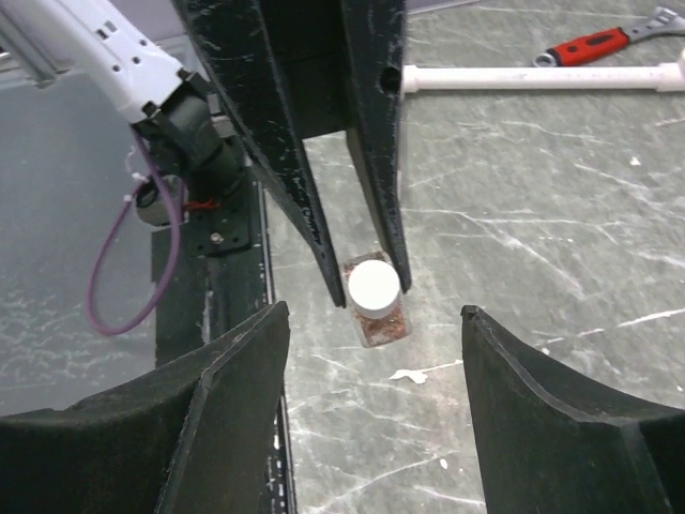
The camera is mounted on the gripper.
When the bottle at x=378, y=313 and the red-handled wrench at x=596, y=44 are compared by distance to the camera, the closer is the bottle.
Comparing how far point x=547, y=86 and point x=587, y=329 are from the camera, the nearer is point x=587, y=329.
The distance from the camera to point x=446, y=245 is 19.6in.
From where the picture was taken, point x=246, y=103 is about 5.8in away.
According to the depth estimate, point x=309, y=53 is 6.4in from the camera.
